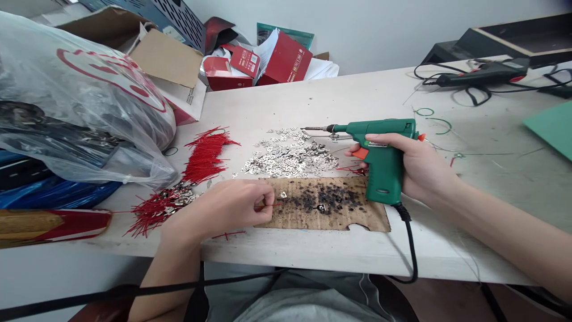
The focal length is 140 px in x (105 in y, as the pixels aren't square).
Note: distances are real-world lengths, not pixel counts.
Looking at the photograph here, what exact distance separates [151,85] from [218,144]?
0.18m

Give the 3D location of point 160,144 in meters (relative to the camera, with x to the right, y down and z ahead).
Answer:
(-0.244, -0.045, 0.279)

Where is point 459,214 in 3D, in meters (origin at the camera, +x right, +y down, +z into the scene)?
(0.195, 0.079, 0.160)

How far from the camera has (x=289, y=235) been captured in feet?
0.73

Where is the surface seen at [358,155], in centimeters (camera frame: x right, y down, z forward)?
(11.5, -1.4, 22.6)

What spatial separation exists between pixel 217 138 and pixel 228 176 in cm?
12.9

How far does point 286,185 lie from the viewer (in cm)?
26.1

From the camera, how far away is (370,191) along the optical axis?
204mm

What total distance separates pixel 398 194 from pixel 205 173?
342 millimetres

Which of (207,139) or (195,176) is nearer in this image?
(195,176)

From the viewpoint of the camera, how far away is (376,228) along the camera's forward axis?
206 mm

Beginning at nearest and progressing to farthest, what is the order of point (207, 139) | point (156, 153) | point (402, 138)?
1. point (402, 138)
2. point (156, 153)
3. point (207, 139)

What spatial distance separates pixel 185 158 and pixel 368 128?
1.287ft

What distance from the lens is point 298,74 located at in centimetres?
81.1

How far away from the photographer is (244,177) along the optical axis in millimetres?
293

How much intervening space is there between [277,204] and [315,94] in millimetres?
394

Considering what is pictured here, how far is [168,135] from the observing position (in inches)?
11.37

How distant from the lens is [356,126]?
22.4cm

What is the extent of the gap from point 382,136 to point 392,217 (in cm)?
15.5

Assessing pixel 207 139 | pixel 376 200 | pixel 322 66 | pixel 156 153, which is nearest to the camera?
pixel 376 200

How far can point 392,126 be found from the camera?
0.632 feet

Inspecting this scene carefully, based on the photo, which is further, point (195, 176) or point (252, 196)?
point (195, 176)
